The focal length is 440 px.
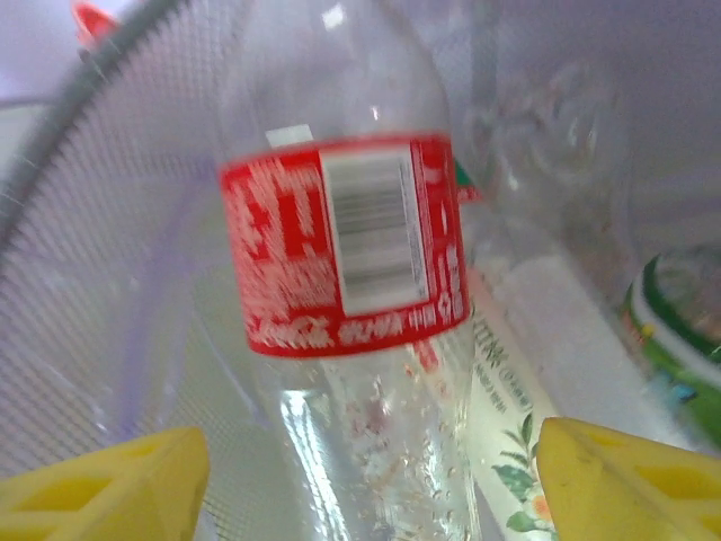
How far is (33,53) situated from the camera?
15.16 inches

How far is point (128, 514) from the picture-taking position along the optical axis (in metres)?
0.065

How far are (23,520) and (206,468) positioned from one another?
3.8 cm

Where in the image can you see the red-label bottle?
(343, 244)

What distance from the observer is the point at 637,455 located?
7.2cm

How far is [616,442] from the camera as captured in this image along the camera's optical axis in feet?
0.252

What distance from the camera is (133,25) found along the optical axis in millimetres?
120

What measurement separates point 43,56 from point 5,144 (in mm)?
99

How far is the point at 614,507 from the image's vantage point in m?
0.065

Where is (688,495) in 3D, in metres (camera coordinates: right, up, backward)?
(0.052, -0.036, -0.069)

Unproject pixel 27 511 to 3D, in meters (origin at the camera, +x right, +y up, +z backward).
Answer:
(-0.048, -0.034, -0.062)

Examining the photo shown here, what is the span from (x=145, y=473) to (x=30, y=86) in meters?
0.507

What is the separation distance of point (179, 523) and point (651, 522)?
0.078 meters

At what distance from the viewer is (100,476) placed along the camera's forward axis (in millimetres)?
71

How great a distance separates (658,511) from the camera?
57 mm
